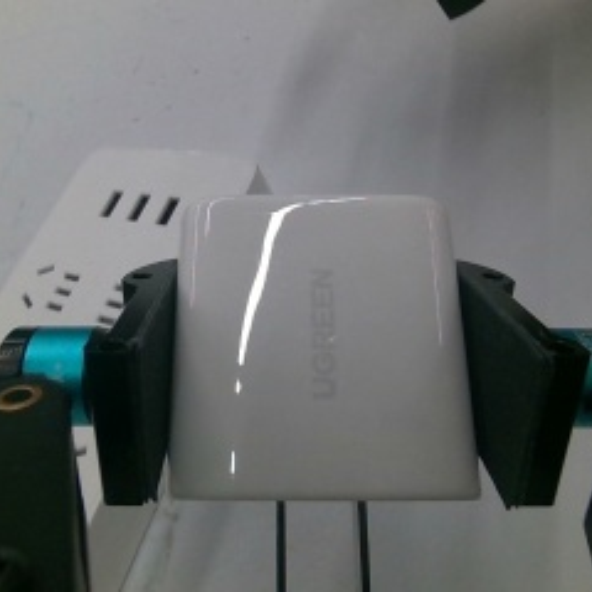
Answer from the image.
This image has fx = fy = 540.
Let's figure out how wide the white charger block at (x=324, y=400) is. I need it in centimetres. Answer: about 4.1 cm
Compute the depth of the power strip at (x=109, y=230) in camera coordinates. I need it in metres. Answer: about 0.206 m
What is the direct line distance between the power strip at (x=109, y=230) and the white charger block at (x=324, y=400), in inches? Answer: about 6.1 in
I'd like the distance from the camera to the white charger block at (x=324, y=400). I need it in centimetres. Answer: about 7.3 cm
